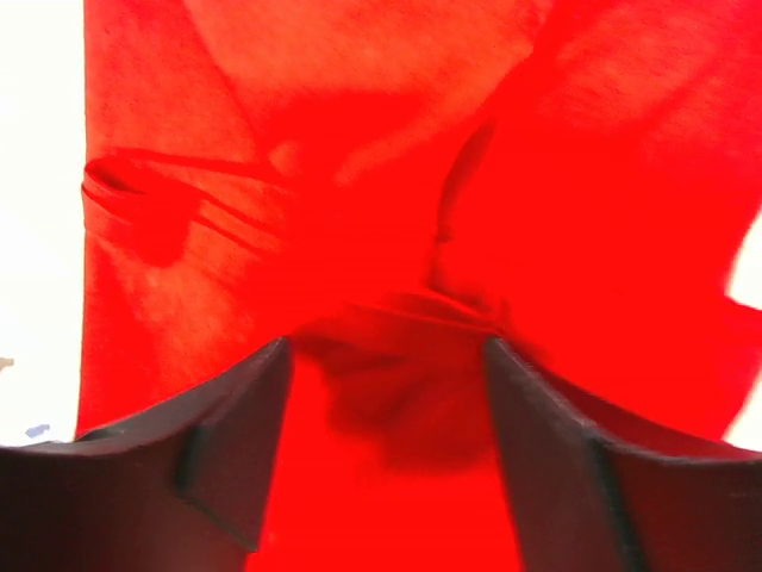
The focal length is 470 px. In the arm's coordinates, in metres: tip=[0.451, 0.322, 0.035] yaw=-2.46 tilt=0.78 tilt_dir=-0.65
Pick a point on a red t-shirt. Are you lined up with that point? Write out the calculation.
Red t-shirt: pixel (387, 184)
Going straight down, the gripper lands at: (390, 345)
Offset right in the image: about 0.000 m
Offset up in the image: about 0.051 m
Image right, in the arm's axes = (cos(yaw), sin(yaw)) = (cos(-2.46), sin(-2.46)) = (-0.777, -0.630)
Image up, in the arm's axes = (-sin(yaw), cos(yaw)) = (0.630, -0.777)
Move = offset right * image right + offset up * image up = 0.000 * (-0.777, -0.630) + 0.051 * (0.630, -0.777) = (0.032, -0.040) m
New position = tip + move = (0.451, 0.322) + (0.032, -0.040) = (0.483, 0.282) m
Length of the move = sqrt(0.032^2 + (-0.040)^2) = 0.051 m
Lined up (within 0.02 m)? 0.051 >= 0.02, so no
